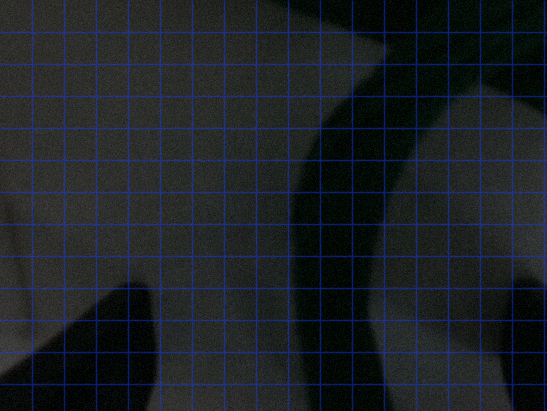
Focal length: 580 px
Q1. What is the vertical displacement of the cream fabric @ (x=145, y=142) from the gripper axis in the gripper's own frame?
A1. Moving 3.9cm up aligns it.

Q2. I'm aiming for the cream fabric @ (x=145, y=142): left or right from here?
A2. Left, no doubt.

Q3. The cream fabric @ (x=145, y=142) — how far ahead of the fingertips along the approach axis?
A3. Close to 0.7cm.

